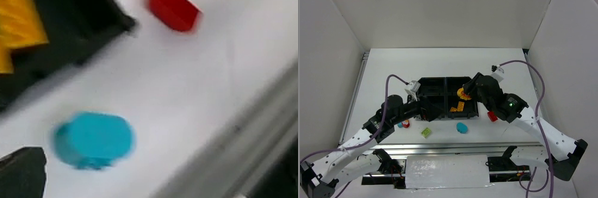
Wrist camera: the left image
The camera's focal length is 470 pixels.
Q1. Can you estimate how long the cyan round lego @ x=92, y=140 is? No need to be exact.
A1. It measures roughly 70 millimeters.

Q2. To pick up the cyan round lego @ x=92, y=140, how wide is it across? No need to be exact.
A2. Somewhere near 49 millimeters.

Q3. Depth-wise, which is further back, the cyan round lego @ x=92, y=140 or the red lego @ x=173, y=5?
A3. The red lego lies farther out.

